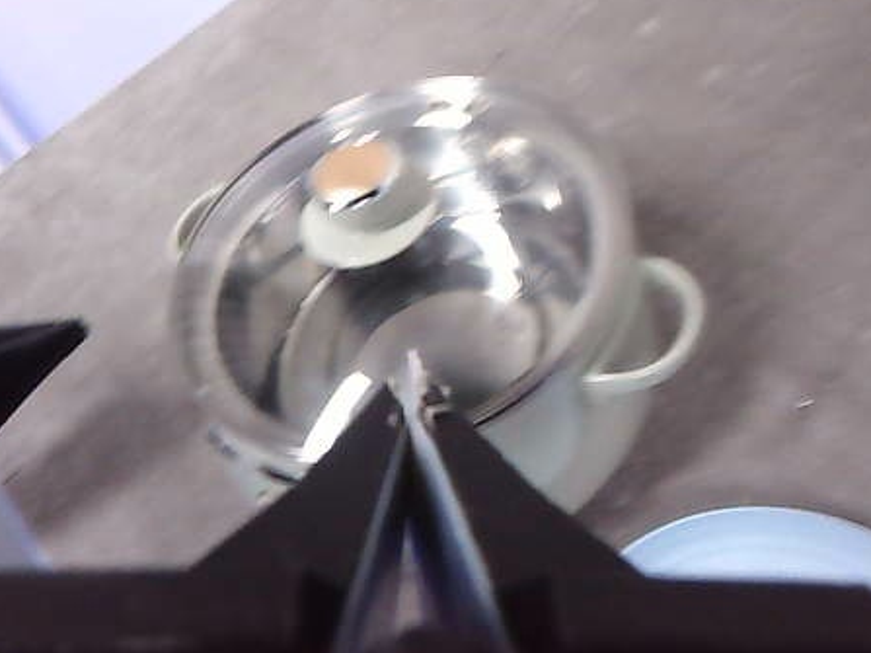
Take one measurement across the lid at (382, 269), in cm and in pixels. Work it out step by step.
Actual size ≈ 23.5 cm
Opposite edges: (174, 324), (626, 205)
Size in pixels = √((626 - 174)² + (324 - 205)²) = 467 px
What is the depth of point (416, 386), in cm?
13.2
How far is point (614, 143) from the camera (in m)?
0.634
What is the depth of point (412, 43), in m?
0.784
